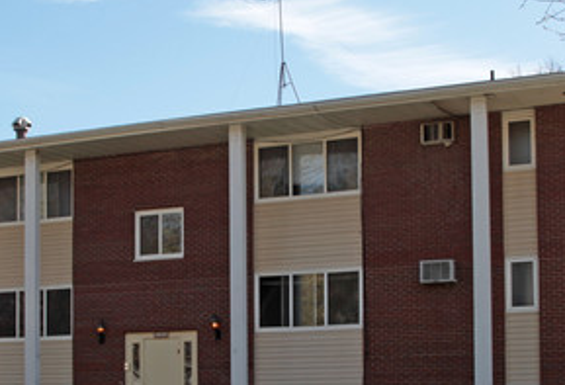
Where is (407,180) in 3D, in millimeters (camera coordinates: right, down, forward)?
(2392, -218, 22777)

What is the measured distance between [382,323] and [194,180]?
518 centimetres

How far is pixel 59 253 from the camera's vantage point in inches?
1034

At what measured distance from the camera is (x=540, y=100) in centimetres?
2155

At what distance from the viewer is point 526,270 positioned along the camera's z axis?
2167 cm

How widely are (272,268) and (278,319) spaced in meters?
1.03

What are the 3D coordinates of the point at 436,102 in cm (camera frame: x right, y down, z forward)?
(281, -163, 2176)

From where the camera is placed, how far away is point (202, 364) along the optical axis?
24209 mm

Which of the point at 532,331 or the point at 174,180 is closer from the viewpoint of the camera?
the point at 532,331

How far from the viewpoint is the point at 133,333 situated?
82.4ft

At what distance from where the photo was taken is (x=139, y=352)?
2503 cm

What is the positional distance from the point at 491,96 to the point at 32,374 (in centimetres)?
1151

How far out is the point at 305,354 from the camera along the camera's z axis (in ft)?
76.6

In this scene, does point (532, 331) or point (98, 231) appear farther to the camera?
point (98, 231)

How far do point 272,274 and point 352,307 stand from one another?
6.14ft

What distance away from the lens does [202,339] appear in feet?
79.6

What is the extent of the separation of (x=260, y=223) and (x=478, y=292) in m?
4.97

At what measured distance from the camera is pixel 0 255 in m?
27.0

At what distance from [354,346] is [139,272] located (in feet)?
17.0

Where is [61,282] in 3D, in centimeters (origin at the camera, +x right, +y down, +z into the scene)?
(-489, 199, 2615)
